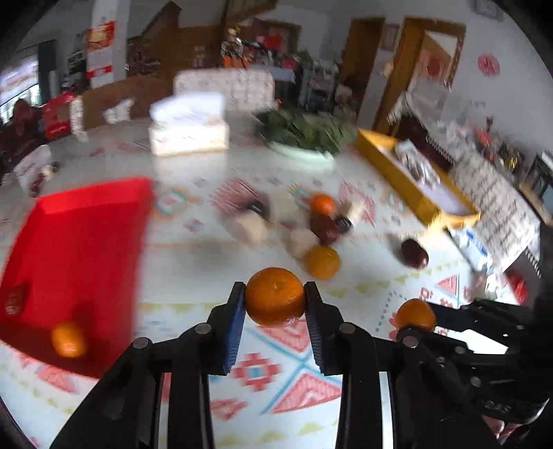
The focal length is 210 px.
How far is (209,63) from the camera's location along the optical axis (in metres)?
2.283

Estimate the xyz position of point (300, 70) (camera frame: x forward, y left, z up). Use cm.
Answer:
(303.6, -46.0, 295.6)

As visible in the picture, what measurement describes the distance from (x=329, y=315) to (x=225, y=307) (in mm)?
47

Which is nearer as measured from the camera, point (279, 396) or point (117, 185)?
point (279, 396)

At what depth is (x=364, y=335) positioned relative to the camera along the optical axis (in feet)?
0.227

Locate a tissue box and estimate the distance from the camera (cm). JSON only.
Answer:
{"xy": [188, 132], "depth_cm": 31.8}

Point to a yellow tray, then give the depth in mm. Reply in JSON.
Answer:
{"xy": [412, 182], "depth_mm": 324}

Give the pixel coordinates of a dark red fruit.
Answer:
(13, 304)

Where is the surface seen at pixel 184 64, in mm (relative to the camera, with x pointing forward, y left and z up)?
(2323, 1427, 2640)

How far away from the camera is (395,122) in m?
1.458

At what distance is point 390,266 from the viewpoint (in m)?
0.238

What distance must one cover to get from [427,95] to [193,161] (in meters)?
1.867

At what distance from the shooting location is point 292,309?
0.102m

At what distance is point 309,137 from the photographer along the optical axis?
36.8 cm

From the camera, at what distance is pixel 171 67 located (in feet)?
7.512

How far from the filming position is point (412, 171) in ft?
1.487

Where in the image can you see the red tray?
(76, 242)

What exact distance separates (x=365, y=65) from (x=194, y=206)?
362.6cm

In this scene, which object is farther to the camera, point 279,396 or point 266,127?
point 266,127

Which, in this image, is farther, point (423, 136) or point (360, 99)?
point (360, 99)

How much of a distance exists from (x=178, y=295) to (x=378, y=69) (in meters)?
3.247
